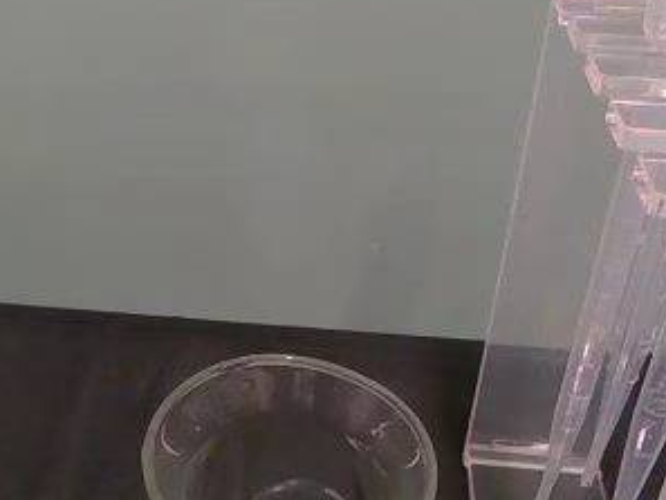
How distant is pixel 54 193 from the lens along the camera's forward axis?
68.9cm

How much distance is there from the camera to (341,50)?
23.67 inches

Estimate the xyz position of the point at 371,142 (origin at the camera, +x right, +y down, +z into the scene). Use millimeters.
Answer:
(27, -79, 648)

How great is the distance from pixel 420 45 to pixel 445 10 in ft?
0.10

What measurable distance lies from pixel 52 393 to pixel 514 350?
6.98 inches

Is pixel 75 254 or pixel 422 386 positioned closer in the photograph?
pixel 422 386

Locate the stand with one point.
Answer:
(581, 207)

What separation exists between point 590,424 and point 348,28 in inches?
14.03

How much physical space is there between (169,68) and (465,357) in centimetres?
34.3

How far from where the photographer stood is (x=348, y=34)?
1.947 ft

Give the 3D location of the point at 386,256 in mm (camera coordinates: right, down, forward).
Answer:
(42, 5, 717)

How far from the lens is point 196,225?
0.70m

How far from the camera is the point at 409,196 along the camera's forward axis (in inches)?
26.63

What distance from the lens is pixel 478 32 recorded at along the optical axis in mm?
588

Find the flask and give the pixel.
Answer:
(288, 465)

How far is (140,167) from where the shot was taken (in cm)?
67.0

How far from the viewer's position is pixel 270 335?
14.81 inches

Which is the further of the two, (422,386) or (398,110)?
(398,110)

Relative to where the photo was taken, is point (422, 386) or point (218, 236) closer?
point (422, 386)
